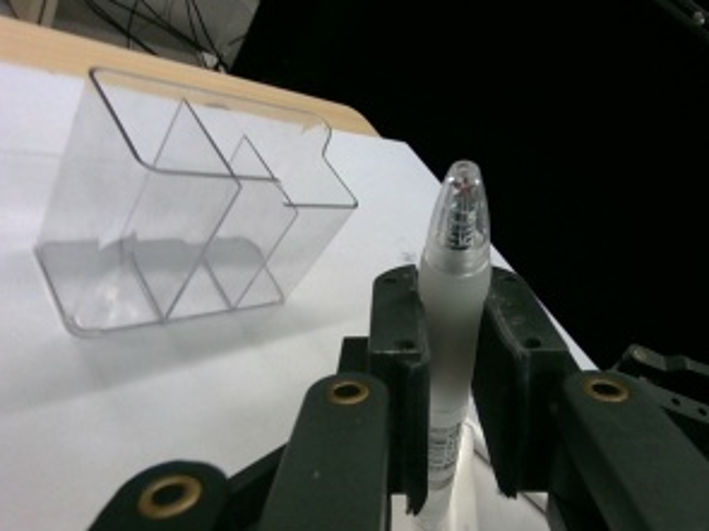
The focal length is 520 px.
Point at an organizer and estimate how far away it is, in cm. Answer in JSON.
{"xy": [200, 205], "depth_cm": 21.2}
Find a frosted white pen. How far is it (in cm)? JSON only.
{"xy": [455, 270], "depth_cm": 9.1}
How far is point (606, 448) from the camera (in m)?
0.059
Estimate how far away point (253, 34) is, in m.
1.444
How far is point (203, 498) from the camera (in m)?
0.055
